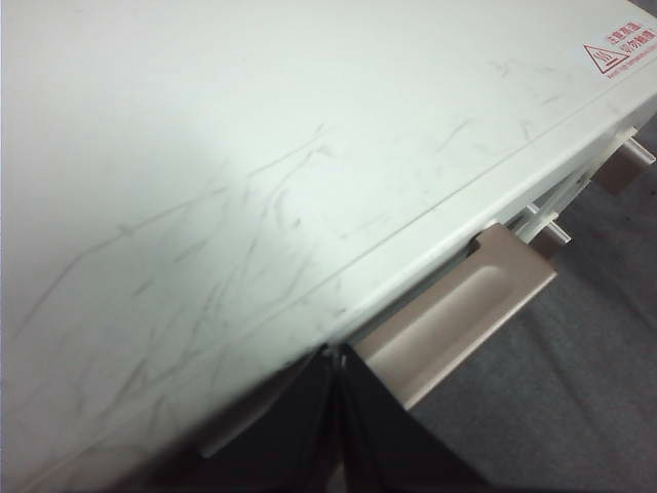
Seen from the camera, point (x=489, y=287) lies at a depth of 15.0 centimetres.
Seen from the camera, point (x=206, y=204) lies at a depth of 13.7 centimetres.
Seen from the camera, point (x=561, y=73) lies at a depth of 18.7 centimetres.
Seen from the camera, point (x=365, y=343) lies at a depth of 13.5 centimetres.
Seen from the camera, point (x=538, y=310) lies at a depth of 37.1 centimetres.
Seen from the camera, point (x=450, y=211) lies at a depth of 14.7 centimetres.
